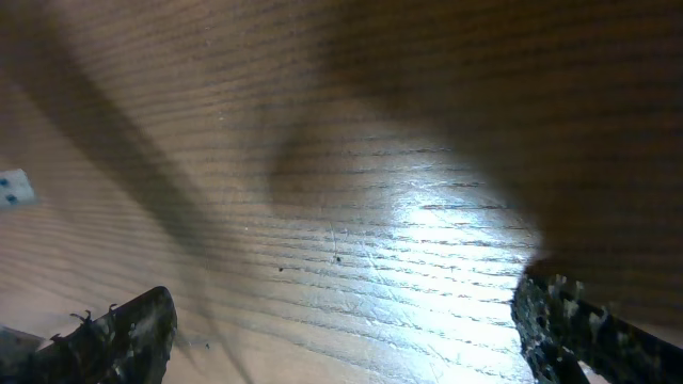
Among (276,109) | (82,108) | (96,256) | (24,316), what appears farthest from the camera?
(24,316)

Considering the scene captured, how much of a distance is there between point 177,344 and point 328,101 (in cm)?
15.6

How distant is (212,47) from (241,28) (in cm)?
1.3

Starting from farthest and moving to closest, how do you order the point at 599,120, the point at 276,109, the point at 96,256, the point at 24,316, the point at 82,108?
the point at 24,316 → the point at 96,256 → the point at 82,108 → the point at 276,109 → the point at 599,120

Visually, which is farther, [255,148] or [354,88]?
[255,148]

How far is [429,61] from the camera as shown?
0.084 metres

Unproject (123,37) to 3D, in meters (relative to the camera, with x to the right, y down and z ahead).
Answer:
(-0.076, -0.054, 0.122)

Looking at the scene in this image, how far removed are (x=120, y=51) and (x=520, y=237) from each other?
0.477 ft

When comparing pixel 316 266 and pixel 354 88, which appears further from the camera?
pixel 316 266

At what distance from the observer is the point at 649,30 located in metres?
0.066

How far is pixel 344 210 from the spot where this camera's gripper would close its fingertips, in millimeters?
32

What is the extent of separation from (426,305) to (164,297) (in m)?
0.076

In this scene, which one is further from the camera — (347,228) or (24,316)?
(24,316)

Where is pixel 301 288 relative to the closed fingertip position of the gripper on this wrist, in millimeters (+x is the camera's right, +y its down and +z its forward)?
(-13, 2, 34)

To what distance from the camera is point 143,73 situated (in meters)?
0.123

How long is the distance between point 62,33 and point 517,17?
15.9 cm

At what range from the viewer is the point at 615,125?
73 mm

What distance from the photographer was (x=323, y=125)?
0.101 m

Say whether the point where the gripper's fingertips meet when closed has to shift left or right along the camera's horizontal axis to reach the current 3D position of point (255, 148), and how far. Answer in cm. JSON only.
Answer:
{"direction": "left", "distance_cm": 2.7}

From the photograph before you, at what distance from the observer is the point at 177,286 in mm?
161

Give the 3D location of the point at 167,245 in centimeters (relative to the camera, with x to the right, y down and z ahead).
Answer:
(-7.6, 2.5, 15.3)

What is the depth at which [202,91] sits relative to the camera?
0.115 m

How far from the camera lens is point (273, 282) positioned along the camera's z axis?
0.437 feet

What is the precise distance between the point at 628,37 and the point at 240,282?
0.457ft

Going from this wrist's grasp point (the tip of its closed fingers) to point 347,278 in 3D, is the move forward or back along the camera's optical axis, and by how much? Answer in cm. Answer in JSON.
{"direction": "forward", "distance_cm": 2.3}

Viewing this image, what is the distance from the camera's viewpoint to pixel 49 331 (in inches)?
9.75

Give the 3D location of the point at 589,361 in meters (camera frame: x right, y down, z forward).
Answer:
(0.051, 0.035, 0.069)
